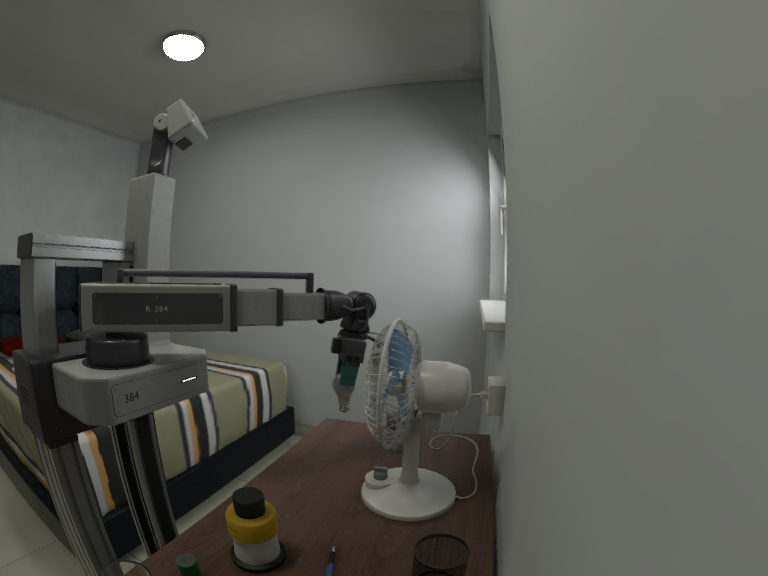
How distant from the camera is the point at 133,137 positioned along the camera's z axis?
288.5 cm

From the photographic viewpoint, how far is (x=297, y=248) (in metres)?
2.559

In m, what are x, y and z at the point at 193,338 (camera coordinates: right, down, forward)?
(-1.702, 0.451, 2.851)

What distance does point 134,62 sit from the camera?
5.470 feet

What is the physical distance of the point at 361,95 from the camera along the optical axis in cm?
241.8

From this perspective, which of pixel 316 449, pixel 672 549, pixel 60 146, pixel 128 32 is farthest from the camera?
pixel 60 146

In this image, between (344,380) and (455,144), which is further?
(455,144)

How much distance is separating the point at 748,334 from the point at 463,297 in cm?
223.5

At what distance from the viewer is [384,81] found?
2.316 meters

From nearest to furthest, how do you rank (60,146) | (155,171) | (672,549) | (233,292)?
(672,549)
(233,292)
(155,171)
(60,146)

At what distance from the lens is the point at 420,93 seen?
2.305 meters

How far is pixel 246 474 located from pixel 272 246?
1.646m

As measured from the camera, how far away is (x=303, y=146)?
254.2cm

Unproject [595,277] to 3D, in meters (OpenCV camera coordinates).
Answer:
(0.149, -0.007, 0.220)

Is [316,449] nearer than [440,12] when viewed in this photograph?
Yes

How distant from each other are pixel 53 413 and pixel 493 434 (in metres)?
1.168

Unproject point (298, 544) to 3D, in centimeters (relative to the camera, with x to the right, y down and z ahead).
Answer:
(-15.3, 46.0, 51.1)

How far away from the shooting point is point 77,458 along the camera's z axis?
512 millimetres

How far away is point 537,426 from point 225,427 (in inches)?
71.90

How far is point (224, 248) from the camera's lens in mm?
2739

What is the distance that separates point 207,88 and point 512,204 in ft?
8.488

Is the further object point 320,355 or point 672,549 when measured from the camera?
point 320,355

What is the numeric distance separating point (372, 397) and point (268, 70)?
2.379 m
